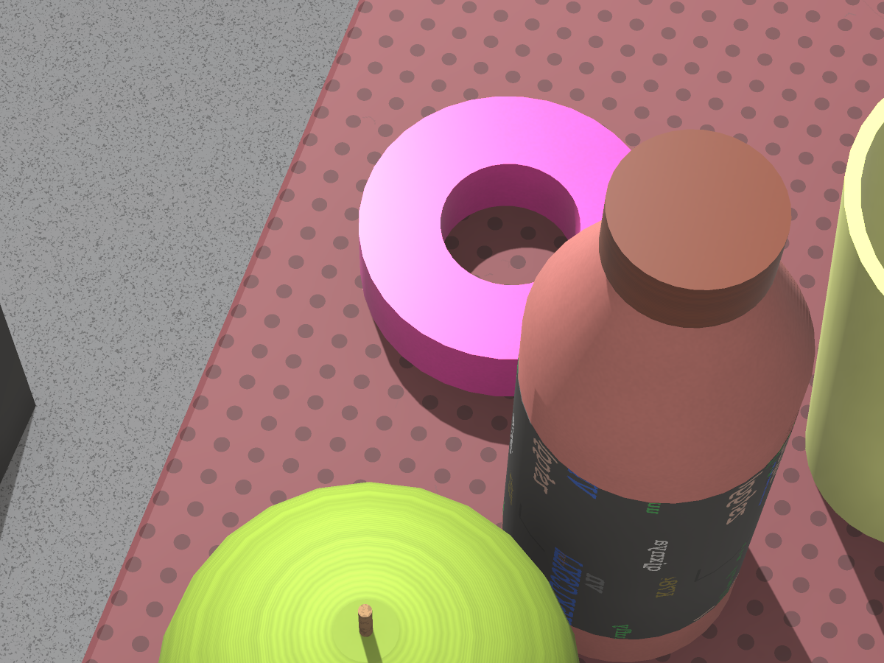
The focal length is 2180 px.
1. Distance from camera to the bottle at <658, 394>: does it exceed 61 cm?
No
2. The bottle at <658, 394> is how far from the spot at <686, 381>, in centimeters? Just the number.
0.5
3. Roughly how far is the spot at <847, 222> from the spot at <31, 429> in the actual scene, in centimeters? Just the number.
96.8
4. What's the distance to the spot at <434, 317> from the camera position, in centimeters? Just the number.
48.6
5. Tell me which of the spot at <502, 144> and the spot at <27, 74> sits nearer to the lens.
spot at <502, 144>
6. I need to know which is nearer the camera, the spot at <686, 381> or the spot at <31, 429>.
spot at <686, 381>
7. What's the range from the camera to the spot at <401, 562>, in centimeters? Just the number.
40.0
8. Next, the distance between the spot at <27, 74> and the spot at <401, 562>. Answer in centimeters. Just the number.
107.7
